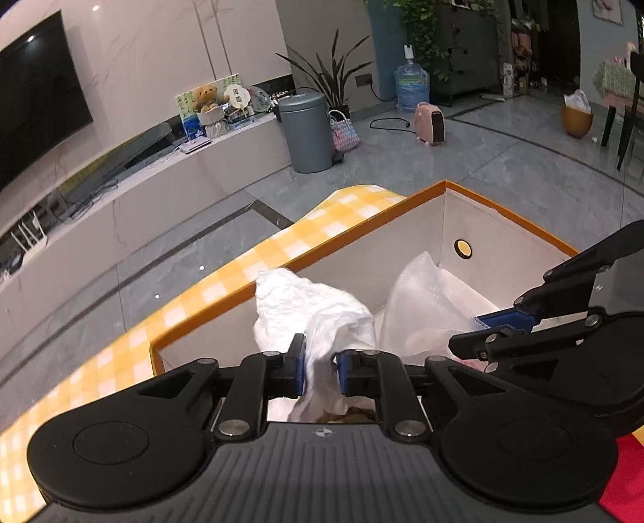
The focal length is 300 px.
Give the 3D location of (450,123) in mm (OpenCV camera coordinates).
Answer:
(840, -969, 1710)

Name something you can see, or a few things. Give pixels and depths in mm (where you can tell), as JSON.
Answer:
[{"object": "yellow-and-white checked cloth", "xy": [257, 257], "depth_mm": 377}, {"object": "crumpled white tissue sheet", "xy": [317, 309]}]

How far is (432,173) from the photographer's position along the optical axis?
125.0cm

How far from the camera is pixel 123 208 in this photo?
1119 mm

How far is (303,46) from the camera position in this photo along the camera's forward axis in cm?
142.6

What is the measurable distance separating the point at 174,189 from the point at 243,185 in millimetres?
360

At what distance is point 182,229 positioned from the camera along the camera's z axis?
4.222 ft

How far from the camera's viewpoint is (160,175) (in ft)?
3.815

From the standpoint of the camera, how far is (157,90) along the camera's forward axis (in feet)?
3.674

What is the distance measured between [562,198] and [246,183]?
1.514 metres

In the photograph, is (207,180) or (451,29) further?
(451,29)

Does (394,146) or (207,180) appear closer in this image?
(207,180)

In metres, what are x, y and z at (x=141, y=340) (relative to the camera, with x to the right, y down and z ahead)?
(-0.224, 0.087, 0.310)

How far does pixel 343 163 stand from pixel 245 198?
20.32 inches

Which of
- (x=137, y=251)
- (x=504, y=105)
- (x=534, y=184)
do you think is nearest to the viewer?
(x=534, y=184)

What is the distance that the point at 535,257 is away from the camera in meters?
0.206

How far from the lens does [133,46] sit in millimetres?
904

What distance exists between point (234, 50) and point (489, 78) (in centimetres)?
226.0
